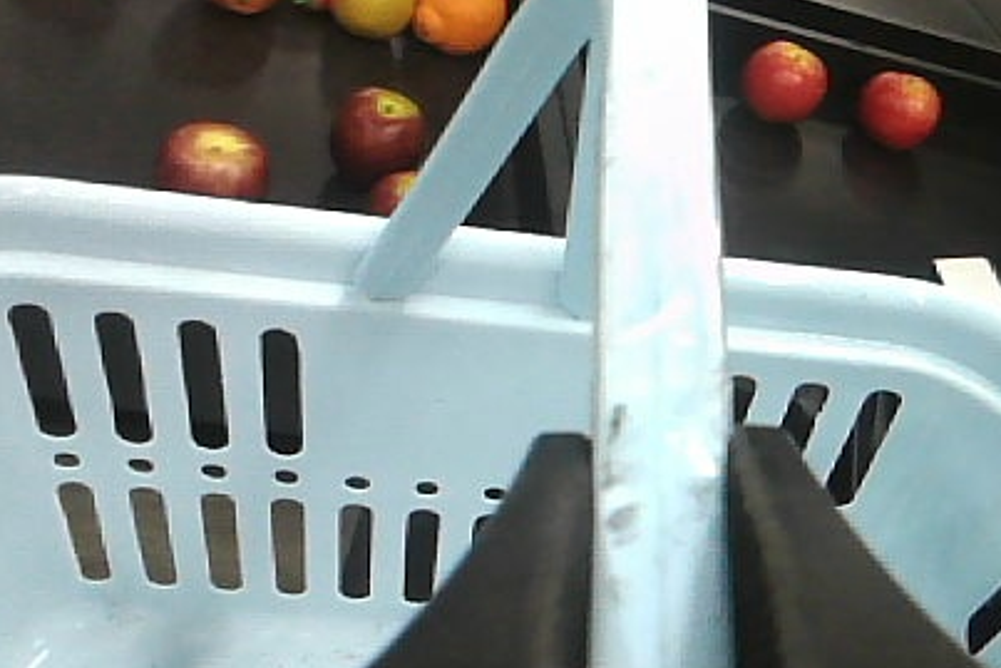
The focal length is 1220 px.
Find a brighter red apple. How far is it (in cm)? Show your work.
Location: (376, 137)
Edges: (331, 137), (423, 137)
Size in the image = 423 − 331 = 92 px
Physical size ≈ 7.2 cm
Depth = focal length × physical size ÷ size in the image = 1220 × 7.2 ÷ 92 = 95.5 cm
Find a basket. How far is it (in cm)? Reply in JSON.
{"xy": [204, 435], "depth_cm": 28.6}
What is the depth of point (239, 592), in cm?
32.2
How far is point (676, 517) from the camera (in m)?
0.114
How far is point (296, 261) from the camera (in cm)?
25.1
